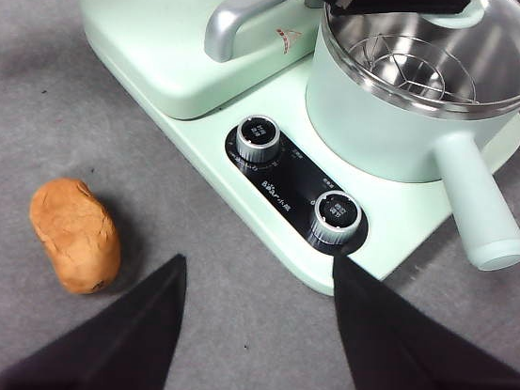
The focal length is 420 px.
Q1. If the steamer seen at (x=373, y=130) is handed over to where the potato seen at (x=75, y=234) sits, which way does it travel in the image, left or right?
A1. left

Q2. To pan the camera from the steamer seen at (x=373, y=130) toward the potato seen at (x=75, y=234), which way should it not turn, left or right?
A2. right

